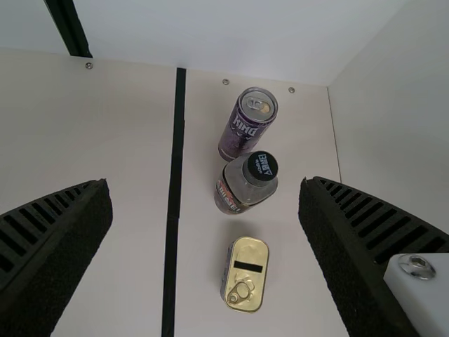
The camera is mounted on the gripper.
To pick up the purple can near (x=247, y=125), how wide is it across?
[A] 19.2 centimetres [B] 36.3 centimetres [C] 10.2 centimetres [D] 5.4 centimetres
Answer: D
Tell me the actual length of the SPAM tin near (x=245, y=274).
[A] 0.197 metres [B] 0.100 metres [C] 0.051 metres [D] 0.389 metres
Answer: B
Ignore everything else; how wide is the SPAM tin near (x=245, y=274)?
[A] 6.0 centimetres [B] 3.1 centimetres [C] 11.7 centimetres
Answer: A
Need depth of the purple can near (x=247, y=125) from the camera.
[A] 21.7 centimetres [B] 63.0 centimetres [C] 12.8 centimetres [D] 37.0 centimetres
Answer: D
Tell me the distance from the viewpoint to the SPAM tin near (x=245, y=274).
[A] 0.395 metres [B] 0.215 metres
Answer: A
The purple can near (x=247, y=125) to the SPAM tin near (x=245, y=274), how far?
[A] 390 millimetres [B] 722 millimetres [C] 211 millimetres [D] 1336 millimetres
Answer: C
